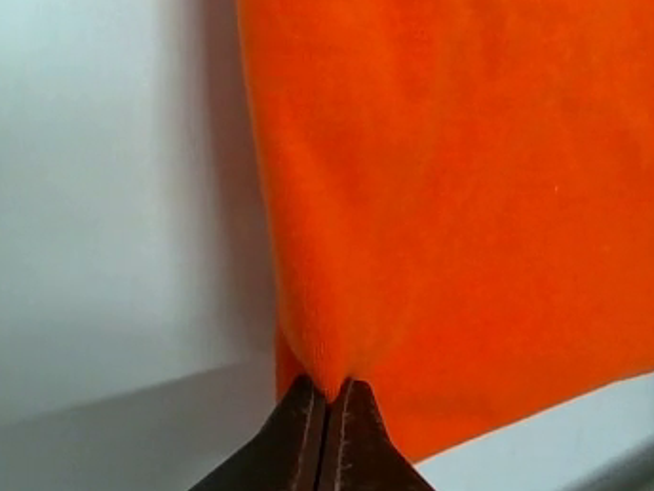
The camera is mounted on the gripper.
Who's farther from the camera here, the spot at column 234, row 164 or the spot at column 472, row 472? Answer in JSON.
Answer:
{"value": "spot at column 472, row 472"}
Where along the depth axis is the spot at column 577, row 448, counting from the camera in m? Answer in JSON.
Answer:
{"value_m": 0.263}
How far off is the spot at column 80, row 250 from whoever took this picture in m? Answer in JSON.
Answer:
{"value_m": 0.129}
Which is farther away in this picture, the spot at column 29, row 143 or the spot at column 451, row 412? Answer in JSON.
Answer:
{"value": "spot at column 451, row 412"}
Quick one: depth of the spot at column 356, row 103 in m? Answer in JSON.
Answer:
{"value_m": 0.146}
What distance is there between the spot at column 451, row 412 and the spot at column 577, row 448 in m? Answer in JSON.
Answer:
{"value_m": 0.100}
